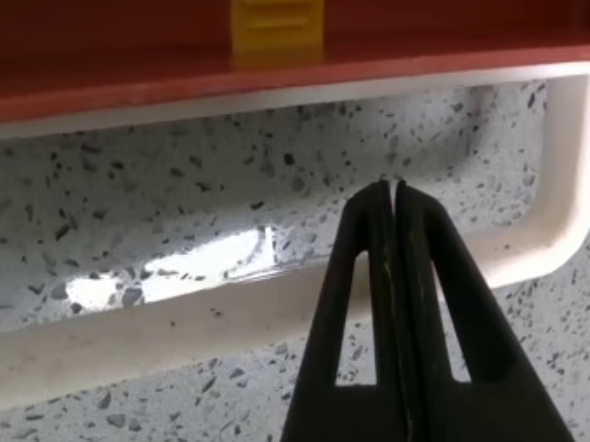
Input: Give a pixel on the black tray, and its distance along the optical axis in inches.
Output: I can't see the black tray here.
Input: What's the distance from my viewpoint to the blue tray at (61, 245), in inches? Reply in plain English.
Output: I can't see the blue tray here.
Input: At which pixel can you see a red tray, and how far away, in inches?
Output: (59, 7), 4.6 in
